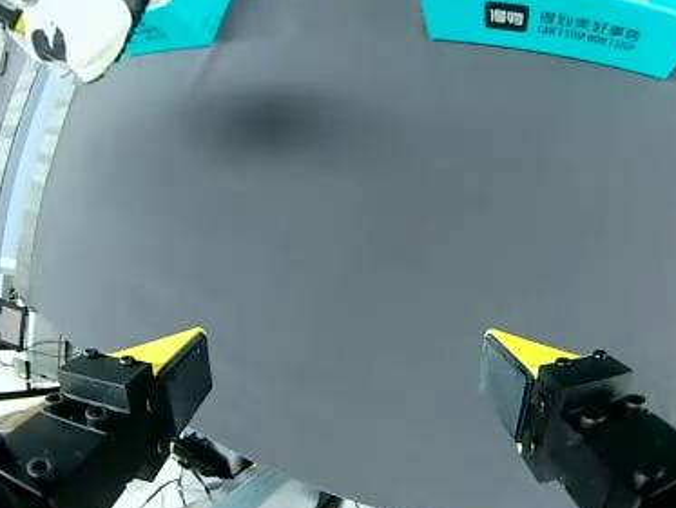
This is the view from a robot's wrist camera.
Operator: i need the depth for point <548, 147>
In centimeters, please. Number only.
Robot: 40.9
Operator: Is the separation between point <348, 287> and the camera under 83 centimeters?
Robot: Yes.
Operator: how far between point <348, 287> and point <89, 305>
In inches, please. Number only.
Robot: 21.8
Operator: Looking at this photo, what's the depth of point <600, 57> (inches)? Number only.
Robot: 14.5
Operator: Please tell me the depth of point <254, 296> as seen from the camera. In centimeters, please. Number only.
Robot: 52.6
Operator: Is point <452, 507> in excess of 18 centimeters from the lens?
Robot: Yes.
